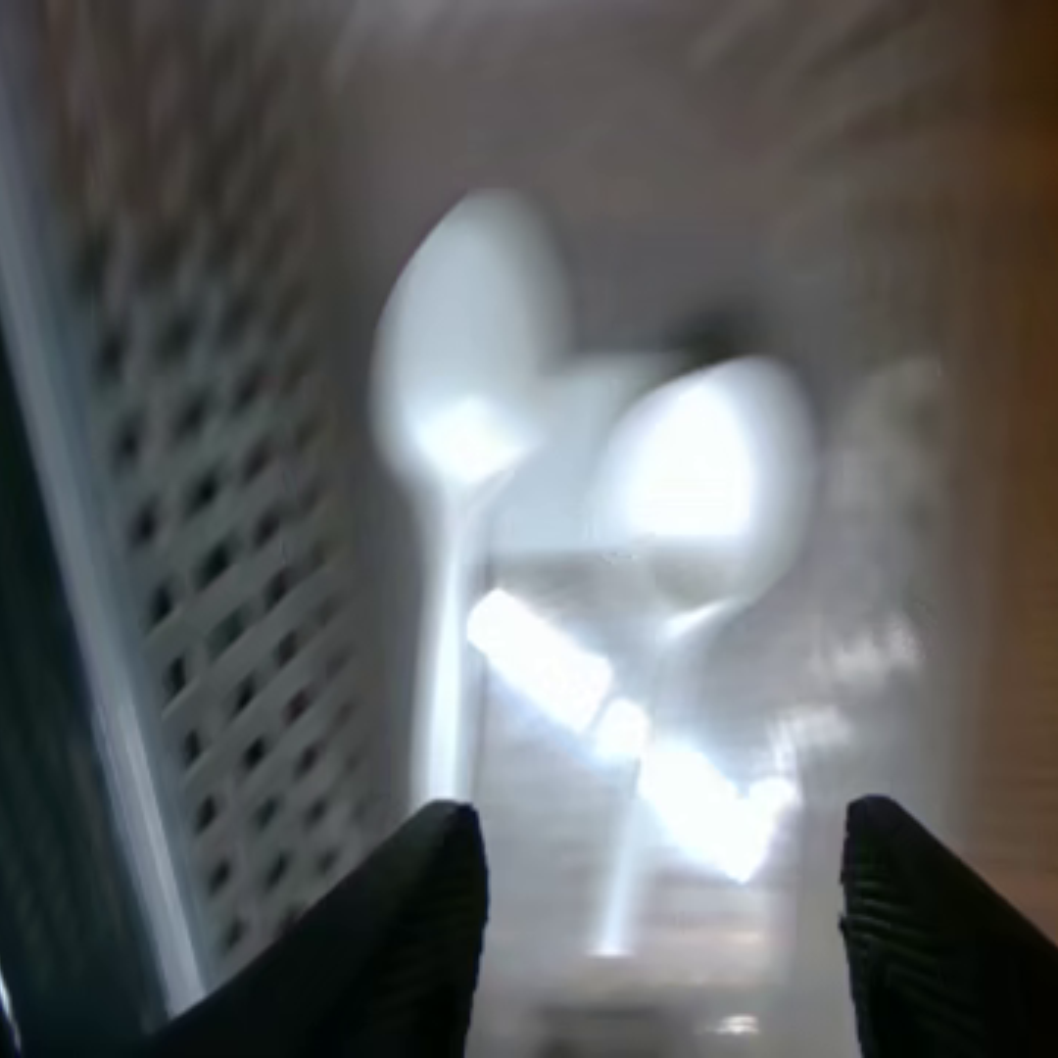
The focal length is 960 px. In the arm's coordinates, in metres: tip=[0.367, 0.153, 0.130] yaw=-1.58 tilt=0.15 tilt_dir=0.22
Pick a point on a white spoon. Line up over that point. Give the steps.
White spoon: at (474, 318)
Spot straight below the gripper: (670, 508)
Gap right in the picture ≈ -0.044 m
Gap up in the picture ≈ 0.045 m
Picture right, in the arm's axes = (cos(yaw), sin(yaw)) = (cos(-1.58), sin(-1.58)) = (-0.009, -1.000)
Picture up, in the arm's axes = (-sin(yaw), cos(yaw)) = (1.000, -0.009)
Move = gap right × picture right + gap up × picture up = -0.044 × (-0.009, -1.000) + 0.045 × (1.000, -0.009) = (0.045, 0.044) m
Target = tip + move = (0.367, 0.153) + (0.045, 0.044) = (0.412, 0.197) m
Distance to move = √(0.045² + 0.044²) = 0.063 m
Lined up before moving (within 0.02 m)? 0.063 ≥ 0.02, so no
